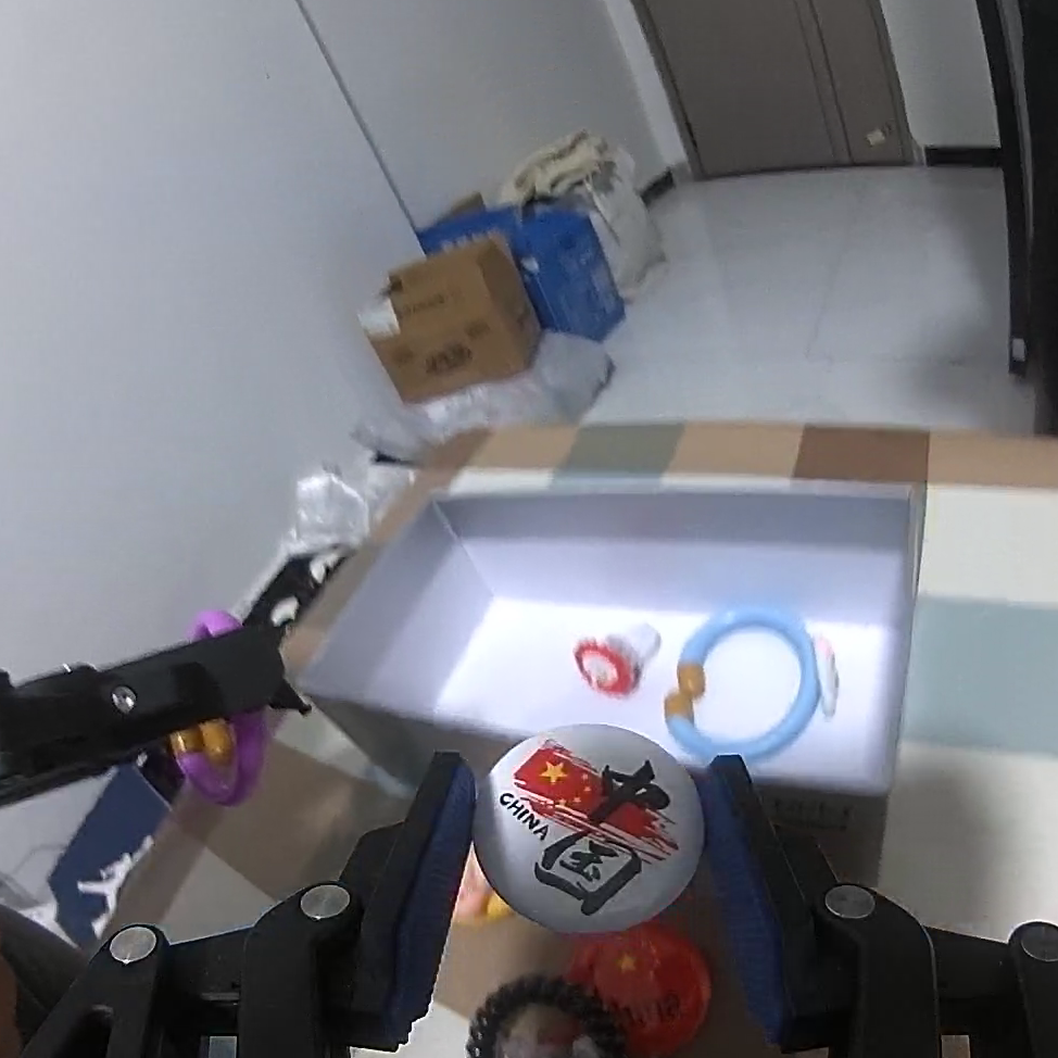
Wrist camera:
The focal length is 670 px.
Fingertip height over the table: 7.5 centimetres
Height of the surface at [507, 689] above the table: 0.0 centimetres
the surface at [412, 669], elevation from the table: 2.0 centimetres
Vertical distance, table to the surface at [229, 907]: 0.0 centimetres
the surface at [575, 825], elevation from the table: 8.8 centimetres
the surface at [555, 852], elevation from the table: 8.9 centimetres
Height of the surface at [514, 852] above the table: 9.1 centimetres
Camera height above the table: 18.8 centimetres
